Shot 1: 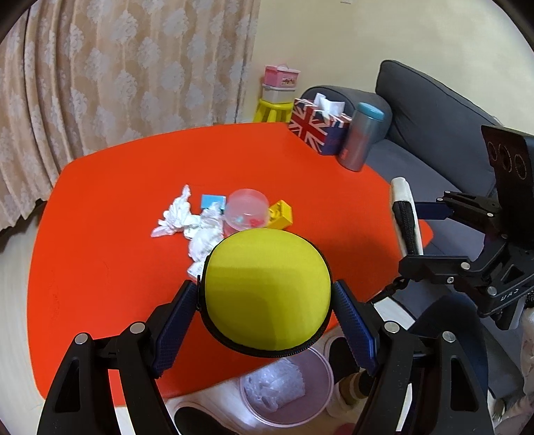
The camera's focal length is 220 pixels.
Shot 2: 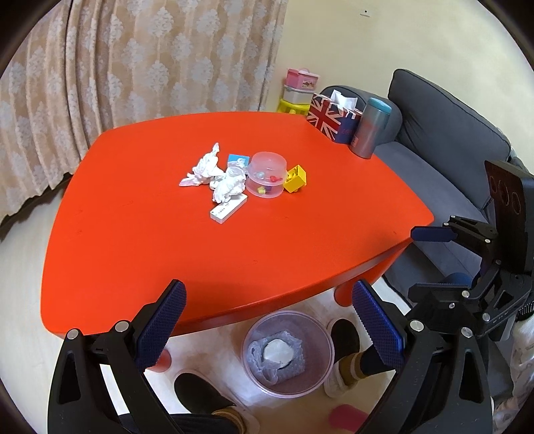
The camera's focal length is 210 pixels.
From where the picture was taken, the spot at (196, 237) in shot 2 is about 22.8 centimeters away.
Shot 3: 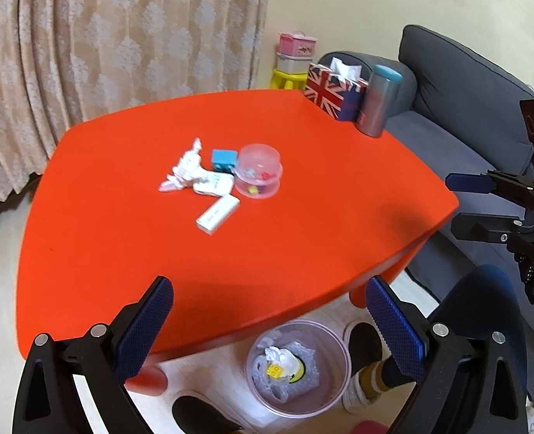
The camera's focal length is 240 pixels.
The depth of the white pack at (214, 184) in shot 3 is 29.7 centimeters.
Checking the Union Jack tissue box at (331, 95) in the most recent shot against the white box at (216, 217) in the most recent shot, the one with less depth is the white box.
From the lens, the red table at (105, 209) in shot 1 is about 27.4 centimeters away.
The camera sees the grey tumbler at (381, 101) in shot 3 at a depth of 41.3 centimeters.
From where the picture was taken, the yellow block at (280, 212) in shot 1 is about 28.8 centimeters away.
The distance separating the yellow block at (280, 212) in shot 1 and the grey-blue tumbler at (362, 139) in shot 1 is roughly 28.8 centimeters.
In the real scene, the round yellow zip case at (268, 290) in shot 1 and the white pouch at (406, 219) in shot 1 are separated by 10.1 centimeters, point to point.
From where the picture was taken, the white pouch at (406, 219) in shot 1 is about 12.2 centimeters away.
